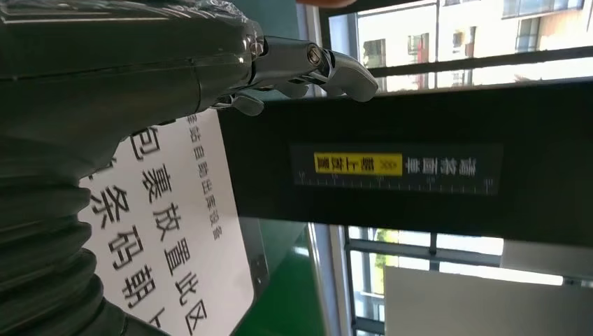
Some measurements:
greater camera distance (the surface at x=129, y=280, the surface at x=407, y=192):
the surface at x=407, y=192
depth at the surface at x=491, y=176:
11in
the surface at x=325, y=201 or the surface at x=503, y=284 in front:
the surface at x=325, y=201
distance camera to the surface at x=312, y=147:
13in
